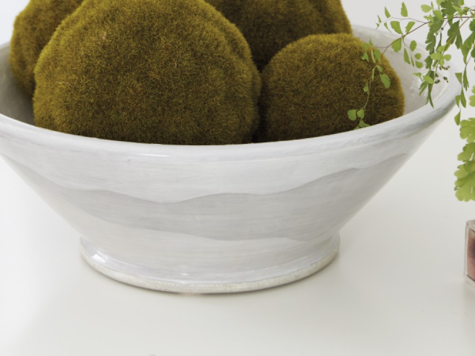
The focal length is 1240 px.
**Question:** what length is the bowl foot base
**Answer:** Approximately 19.2 cm.

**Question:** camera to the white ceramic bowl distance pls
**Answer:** The depth is 88.0 cm.

